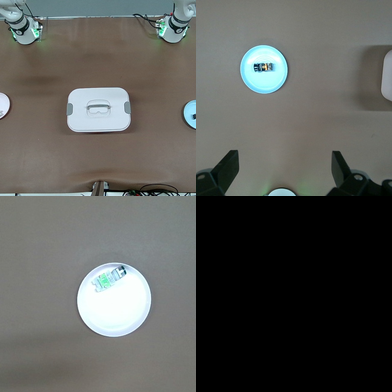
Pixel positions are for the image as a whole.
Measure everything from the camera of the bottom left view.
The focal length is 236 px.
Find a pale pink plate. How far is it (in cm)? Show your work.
Pixel: (115, 313)
Endpoints: (87, 326), (140, 273)
Apparent size = sqrt((140 - 87)^2 + (326 - 273)^2) = 75 px
Actual size: about 18.7 cm
Distance = focal length * actual size / apparent size = 236 * 18.7 / 75 = 58.8 cm
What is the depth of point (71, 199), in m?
0.57
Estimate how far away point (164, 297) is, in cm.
60.0
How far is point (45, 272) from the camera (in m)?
0.60
